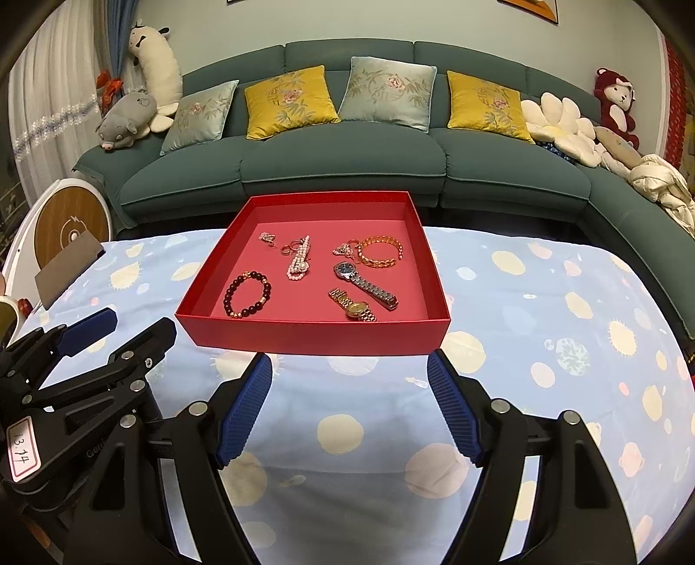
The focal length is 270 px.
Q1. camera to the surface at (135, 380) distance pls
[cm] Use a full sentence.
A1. Looking through the camera, the surface at (135, 380) is about 7.7 centimeters away.

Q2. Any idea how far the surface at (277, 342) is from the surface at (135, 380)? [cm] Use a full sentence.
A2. A string stretched from the surface at (277, 342) to the surface at (135, 380) would measure 14.3 centimeters.

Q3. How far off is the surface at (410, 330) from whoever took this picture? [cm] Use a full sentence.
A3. The estimated depth of the surface at (410, 330) from the camera is 19.9 centimeters.

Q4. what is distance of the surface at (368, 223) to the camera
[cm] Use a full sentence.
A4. The picture puts the surface at (368, 223) at a depth of 39.0 centimeters.

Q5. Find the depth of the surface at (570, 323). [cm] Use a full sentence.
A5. The picture puts the surface at (570, 323) at a depth of 23.0 centimeters.

